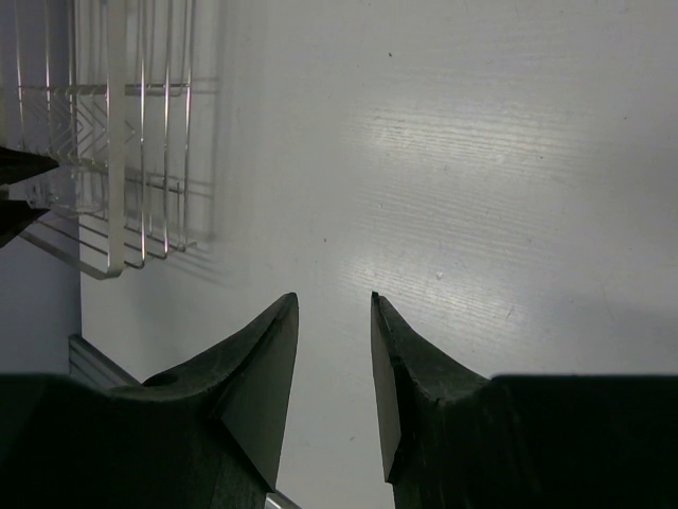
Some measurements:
For point (32,173) versus point (25,34), the deeper object is point (25,34).
Checking point (83,152) against point (499,80), the farther from the camera turns out to be point (83,152).
Point (528,116) and point (251,404) are 24.6 centimeters apart.
